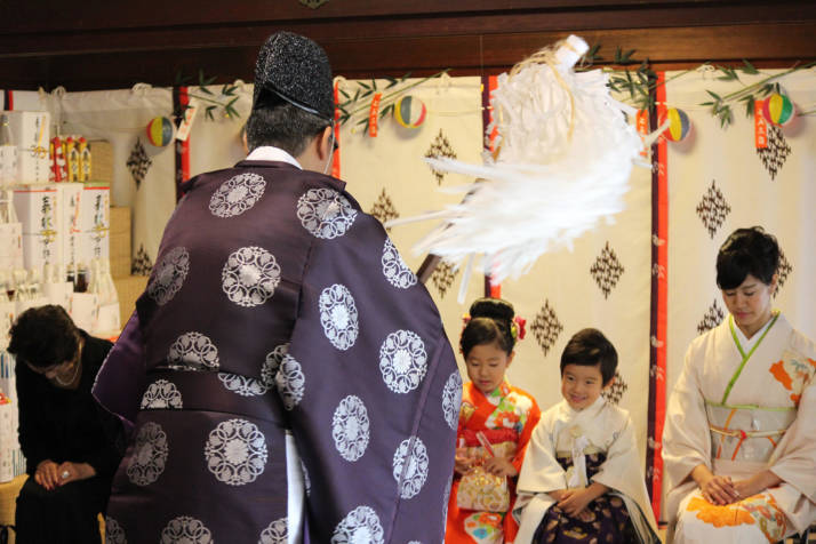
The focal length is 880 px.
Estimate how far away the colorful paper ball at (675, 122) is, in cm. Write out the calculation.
Edge pixels: (674, 107), (674, 142)
True size ≈ 19.6 cm
Size in the image = 142 - 107 = 35 px
Distance = focal length × true size / size in the image = 880 × 19.6 / 35 = 492.8 cm
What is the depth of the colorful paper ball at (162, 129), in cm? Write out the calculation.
Edge pixels: (160, 116), (160, 147)
True size ≈ 19.6 cm
Size in the image = 147 - 116 = 31 px
Distance = focal length × true size / size in the image = 880 × 19.6 / 31 = 556.4 cm
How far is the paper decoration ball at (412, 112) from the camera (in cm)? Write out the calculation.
Edge pixels: (410, 95), (410, 128)
True size ≈ 19.7 cm
Size in the image = 128 - 95 = 33 px
Distance = focal length × true size / size in the image = 880 × 19.7 / 33 = 525.3 cm
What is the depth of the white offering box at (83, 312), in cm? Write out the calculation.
Edge pixels: (87, 292), (87, 331)
True size ≈ 21.9 cm
Size in the image = 331 - 292 = 39 px
Distance = focal length × true size / size in the image = 880 × 21.9 / 39 = 494.2 cm
